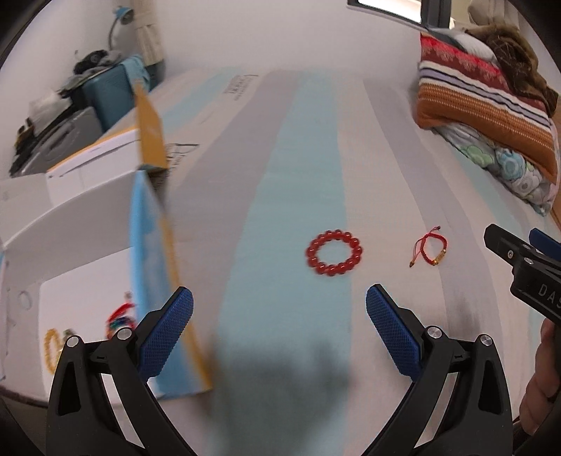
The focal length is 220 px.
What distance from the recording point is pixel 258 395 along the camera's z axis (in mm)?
173

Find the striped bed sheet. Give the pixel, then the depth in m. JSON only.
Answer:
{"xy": [298, 158], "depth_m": 0.423}

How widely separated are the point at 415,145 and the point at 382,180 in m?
0.29

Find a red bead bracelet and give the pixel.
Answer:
(334, 252)

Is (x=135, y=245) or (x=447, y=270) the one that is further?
(x=447, y=270)

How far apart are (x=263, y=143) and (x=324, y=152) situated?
0.14 m

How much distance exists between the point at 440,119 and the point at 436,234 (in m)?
0.58

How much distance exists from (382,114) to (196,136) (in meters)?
0.61

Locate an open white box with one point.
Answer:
(70, 246)

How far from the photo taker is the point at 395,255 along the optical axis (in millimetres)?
277

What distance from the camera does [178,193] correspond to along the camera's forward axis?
1.161ft

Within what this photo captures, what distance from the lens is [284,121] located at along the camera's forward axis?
1.767 ft

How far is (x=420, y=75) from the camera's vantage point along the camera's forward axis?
52.3 cm

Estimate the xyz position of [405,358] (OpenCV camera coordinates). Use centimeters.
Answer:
(4.8, 4.9, 6.1)

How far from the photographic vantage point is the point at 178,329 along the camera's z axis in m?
0.09

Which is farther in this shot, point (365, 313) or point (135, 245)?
point (365, 313)

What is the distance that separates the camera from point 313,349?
0.20m

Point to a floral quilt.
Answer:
(511,166)

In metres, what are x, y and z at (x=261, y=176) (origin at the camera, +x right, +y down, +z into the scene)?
(-0.031, -0.098, 0.383)

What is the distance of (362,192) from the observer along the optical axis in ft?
1.19

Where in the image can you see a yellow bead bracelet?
(51, 347)

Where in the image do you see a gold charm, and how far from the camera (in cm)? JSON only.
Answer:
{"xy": [440, 256], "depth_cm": 26.7}

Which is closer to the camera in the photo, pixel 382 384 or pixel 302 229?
pixel 382 384
